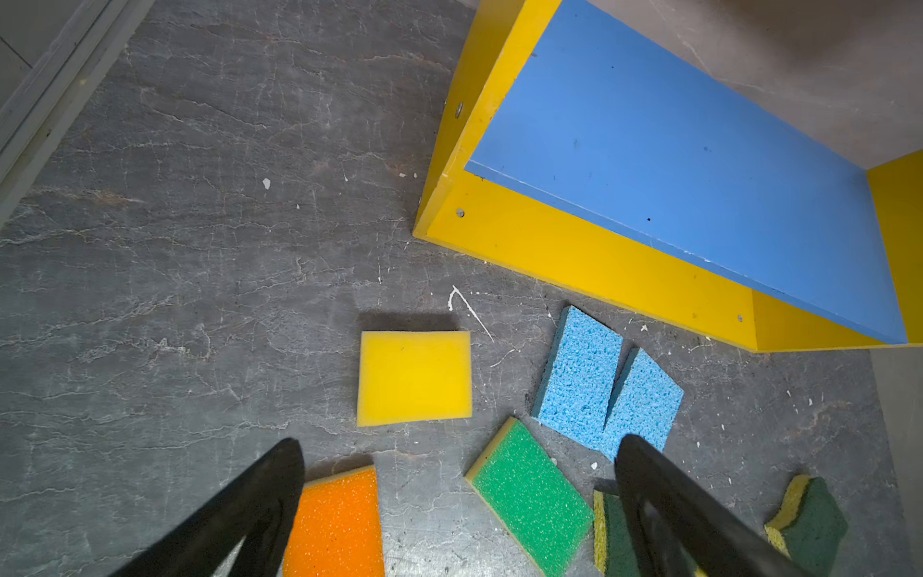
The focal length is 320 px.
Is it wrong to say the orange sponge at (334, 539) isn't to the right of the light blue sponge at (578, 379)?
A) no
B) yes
A
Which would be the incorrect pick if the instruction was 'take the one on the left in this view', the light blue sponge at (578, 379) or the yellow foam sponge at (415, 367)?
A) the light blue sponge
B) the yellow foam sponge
A
